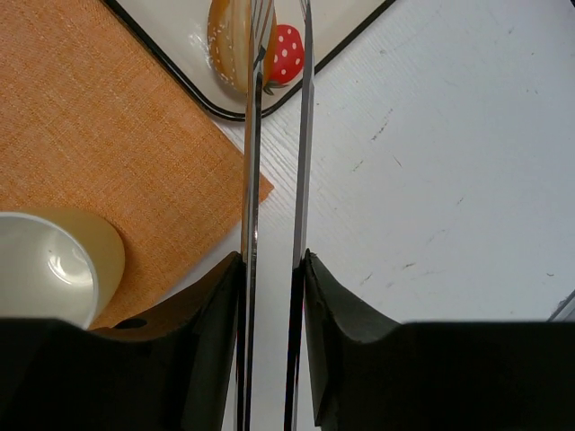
the depth at the point at (372, 216)?
Answer: The point at (372, 216) sits about 321 millimeters away.
please estimate depth for the point at (166, 202)
Answer: I'd say 275 millimeters.
Looking at this photo, what's the depth of the point at (376, 111)?
Answer: The depth is 310 millimeters.
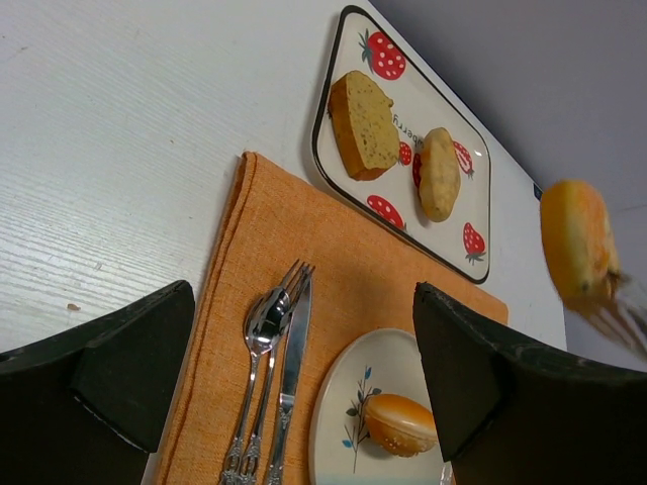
the depth at the point at (460, 223)?
Answer: The point at (460, 223) sits about 578 millimeters away.
please estimate depth for the point at (312, 469)
Answer: I'd say 312 millimeters.
Looking at this photo, what's the depth of the point at (585, 207)?
Answer: The depth is 260 millimeters.
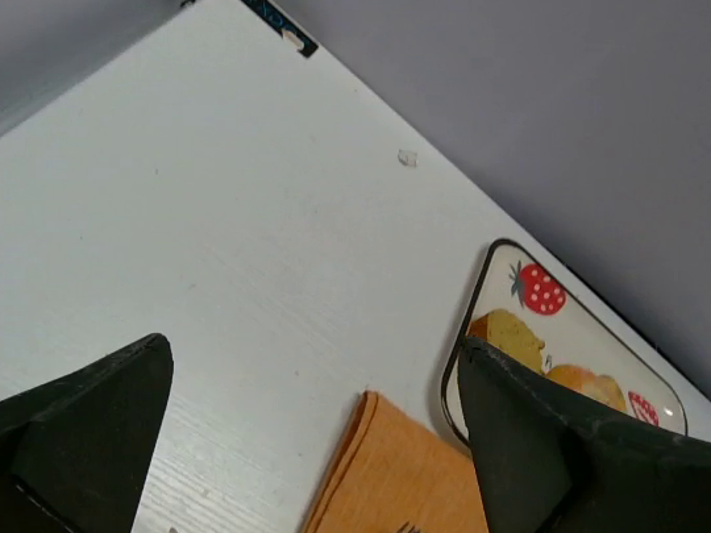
the depth at the point at (149, 291)?
Answer: The point at (149, 291) sits about 360 millimeters away.
please estimate depth for the point at (15, 221)
Answer: I'd say 329 millimeters.
Looking at this photo, what's the depth of the point at (526, 149)?
Answer: The depth is 600 millimeters.
